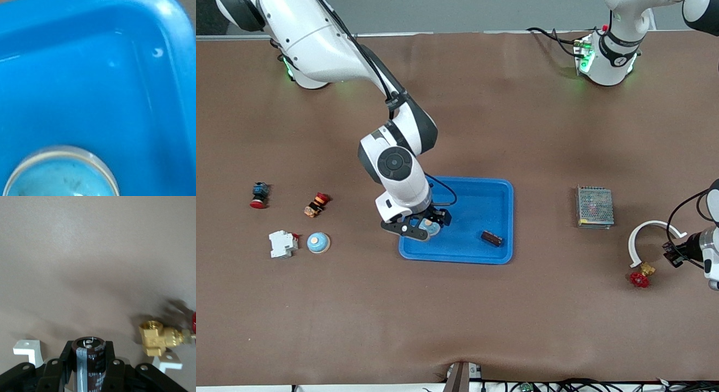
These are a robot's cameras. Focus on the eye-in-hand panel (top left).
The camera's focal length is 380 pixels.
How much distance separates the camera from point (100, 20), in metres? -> Approximately 0.19 m.
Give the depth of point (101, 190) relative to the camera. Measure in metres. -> Estimated at 0.19 m.
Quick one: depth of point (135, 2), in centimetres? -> 18 cm or so.
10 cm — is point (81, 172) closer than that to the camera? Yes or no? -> No
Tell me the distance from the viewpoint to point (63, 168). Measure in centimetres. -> Roughly 19 cm from the viewpoint.
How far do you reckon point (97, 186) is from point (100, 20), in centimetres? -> roughly 8 cm
